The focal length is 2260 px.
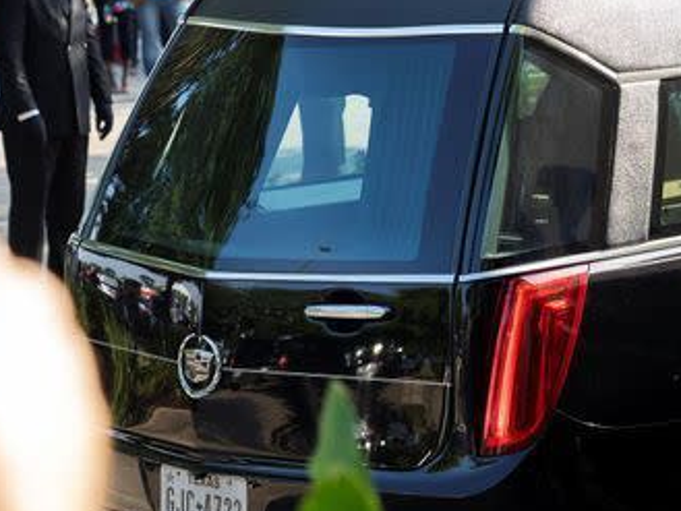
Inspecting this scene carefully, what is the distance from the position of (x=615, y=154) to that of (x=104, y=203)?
1.37 m

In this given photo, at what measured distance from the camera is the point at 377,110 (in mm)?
4863

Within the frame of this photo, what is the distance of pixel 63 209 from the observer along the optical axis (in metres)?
10.3

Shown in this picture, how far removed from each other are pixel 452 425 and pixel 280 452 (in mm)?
401

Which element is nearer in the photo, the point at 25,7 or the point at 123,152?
the point at 123,152

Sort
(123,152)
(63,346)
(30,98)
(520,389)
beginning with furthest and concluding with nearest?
1. (30,98)
2. (123,152)
3. (520,389)
4. (63,346)

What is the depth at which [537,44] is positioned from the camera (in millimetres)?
4712

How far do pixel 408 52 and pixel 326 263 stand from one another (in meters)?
0.49

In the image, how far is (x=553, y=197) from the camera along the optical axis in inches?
185

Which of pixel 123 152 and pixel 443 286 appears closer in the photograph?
pixel 443 286

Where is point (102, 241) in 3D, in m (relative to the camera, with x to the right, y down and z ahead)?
(-0.57, -0.03, 5.43)

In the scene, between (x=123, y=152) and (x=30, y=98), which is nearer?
(x=123, y=152)

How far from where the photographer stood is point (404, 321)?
4.65 meters

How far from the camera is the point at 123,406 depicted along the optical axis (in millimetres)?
5193

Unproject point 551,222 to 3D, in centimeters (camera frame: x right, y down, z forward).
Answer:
(44, -7, 469)

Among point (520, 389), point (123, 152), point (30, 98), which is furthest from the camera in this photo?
point (30, 98)

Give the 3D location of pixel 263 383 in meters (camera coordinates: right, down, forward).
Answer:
(-0.16, 0.27, 4.80)

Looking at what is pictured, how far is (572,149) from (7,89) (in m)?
5.46

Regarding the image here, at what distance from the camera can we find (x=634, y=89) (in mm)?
4814

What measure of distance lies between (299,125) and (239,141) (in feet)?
0.58

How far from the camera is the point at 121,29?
65.7 feet

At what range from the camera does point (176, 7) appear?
19.5m

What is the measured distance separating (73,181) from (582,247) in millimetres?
5793
